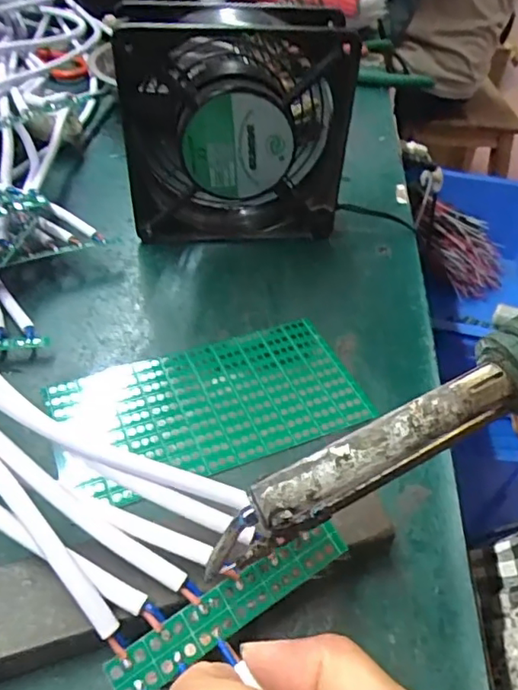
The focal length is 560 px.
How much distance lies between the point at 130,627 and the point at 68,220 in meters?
0.226

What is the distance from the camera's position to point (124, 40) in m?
0.257

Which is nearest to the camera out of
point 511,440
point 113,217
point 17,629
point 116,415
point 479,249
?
point 17,629

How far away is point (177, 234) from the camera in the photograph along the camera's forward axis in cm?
33.7

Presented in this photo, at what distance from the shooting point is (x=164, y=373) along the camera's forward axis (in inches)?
10.28

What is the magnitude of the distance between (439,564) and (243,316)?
0.150 m

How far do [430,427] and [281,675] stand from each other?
79 mm

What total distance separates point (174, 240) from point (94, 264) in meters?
0.049

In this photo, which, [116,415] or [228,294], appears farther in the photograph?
[228,294]

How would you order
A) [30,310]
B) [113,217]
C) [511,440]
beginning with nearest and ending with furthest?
1. [30,310]
2. [113,217]
3. [511,440]

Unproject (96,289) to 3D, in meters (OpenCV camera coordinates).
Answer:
(-0.089, -0.030, 0.307)

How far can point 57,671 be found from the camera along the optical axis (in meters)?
0.174

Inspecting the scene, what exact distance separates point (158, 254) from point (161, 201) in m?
0.031

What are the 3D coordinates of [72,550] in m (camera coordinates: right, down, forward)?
(-0.057, 0.062, 0.173)

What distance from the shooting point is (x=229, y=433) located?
0.788 feet

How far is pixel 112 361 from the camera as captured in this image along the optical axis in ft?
0.873

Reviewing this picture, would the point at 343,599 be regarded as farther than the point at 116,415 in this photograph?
No

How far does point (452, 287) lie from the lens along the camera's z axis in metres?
1.123

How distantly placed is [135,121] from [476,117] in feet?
3.838

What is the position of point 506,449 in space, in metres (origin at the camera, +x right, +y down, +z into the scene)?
(0.378, 0.160, 0.861)

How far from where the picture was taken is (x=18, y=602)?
0.172m

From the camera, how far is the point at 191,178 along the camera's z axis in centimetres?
31.0

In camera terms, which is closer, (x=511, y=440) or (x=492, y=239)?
(x=511, y=440)
